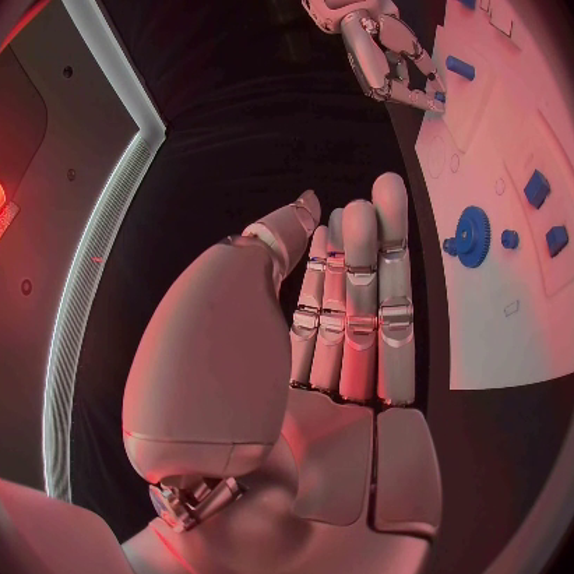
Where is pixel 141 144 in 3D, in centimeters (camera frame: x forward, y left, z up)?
(100.8, 109.4, 86.7)

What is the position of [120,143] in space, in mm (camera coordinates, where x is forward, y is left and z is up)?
(885, 1206, 841)

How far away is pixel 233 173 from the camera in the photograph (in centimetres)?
86.8

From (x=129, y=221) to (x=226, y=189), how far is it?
0.911 m

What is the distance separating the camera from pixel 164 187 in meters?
1.035

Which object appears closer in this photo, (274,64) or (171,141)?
(274,64)

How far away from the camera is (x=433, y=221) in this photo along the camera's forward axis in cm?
28.6

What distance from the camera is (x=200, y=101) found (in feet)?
3.093

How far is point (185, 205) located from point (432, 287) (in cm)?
113.0

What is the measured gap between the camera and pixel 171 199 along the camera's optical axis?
3.261 ft

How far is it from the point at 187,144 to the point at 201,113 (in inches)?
7.98

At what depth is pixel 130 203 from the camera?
1.077m

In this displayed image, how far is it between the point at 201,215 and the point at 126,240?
75.4 cm

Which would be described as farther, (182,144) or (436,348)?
(182,144)

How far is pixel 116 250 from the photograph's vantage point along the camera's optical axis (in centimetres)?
106.0

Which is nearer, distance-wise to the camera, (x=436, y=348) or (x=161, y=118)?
(x=436, y=348)

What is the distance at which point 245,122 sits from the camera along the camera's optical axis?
35.30 inches

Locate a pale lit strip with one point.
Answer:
[101,233]
